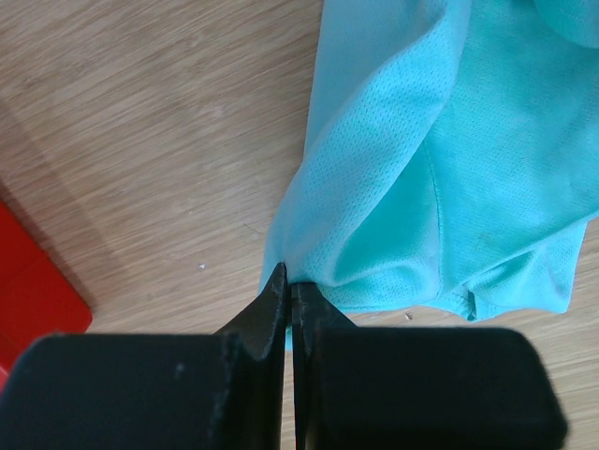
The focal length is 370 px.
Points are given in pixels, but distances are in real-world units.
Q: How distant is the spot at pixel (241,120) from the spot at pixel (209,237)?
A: 0.074 m.
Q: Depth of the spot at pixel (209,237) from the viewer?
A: 0.223 m.
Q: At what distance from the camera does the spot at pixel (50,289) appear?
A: 0.224 m.
